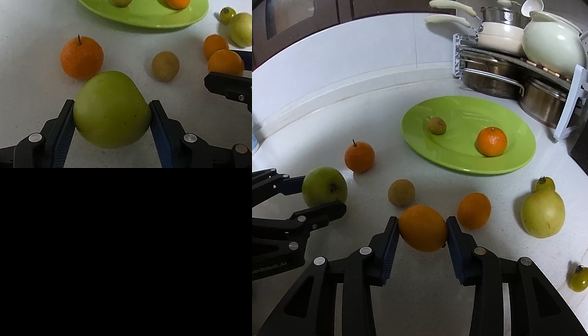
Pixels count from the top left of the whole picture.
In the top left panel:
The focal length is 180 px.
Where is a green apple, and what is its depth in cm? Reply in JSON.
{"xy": [112, 109], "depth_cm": 8.9}
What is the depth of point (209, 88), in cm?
13.4
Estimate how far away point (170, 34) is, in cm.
22.3
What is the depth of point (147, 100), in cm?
16.0
